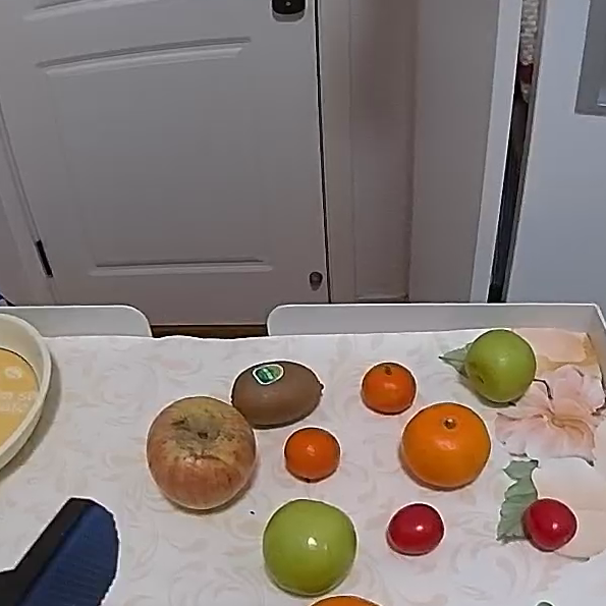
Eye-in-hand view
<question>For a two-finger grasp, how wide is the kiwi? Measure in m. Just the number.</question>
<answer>0.045</answer>
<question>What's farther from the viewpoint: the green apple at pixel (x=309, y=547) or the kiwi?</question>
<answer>kiwi</answer>
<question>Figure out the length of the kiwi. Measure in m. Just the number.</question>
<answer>0.064</answer>
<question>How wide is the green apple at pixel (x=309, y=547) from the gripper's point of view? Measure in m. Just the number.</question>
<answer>0.052</answer>
